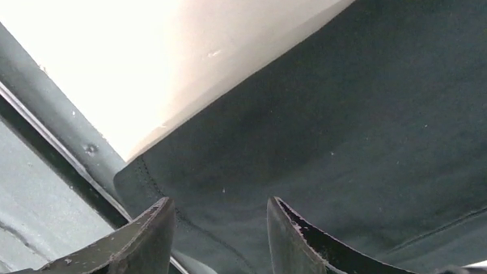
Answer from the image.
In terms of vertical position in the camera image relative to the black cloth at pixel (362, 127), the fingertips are further down.
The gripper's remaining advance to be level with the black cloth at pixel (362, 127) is 3.5 cm.
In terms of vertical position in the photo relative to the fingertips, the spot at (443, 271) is further down.
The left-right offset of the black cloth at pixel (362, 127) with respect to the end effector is 7.2 cm to the right.
